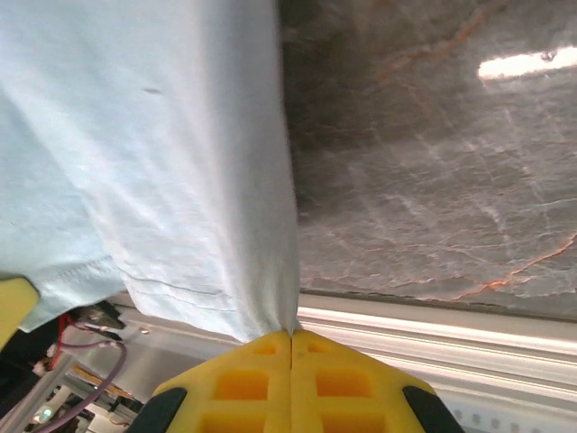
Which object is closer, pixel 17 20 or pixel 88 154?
pixel 17 20

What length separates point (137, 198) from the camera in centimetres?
15.1

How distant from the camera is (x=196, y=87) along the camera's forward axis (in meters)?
0.103

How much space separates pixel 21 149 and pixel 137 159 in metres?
0.056

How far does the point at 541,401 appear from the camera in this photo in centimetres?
18.9

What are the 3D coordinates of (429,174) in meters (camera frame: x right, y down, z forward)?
(0.044, -0.013, 0.113)

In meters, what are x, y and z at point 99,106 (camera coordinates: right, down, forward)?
(-0.069, -0.038, 0.126)

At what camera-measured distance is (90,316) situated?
1.257 feet

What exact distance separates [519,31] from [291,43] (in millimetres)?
55

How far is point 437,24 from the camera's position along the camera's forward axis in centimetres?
8.3

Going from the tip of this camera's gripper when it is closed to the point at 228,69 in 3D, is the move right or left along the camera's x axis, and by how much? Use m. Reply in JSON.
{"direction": "left", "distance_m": 0.018}

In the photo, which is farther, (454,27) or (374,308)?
(374,308)

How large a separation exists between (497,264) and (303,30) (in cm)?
10.7

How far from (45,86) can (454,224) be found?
15.4 centimetres

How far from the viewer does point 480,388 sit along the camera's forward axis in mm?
203

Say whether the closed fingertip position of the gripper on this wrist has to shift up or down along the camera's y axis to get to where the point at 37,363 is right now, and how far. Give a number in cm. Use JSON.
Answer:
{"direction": "down", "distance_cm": 11.9}

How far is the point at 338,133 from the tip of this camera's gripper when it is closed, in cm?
6.6

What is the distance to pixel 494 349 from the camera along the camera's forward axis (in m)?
0.170

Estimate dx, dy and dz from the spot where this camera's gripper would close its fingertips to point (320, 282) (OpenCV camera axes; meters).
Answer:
(0.014, 0.001, 0.091)

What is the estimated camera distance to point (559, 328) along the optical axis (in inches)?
5.71

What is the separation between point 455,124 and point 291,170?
0.059 meters

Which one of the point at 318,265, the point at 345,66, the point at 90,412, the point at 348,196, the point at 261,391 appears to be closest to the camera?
the point at 261,391

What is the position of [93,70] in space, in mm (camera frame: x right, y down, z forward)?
(-67, -48, 117)

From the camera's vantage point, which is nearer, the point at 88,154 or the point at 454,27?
the point at 454,27

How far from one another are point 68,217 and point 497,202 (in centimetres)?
18.7

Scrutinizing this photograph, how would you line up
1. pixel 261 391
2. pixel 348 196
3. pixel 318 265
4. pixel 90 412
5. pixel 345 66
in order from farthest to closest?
pixel 90 412 > pixel 318 265 > pixel 348 196 > pixel 345 66 > pixel 261 391

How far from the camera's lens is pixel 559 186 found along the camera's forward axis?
0.100m
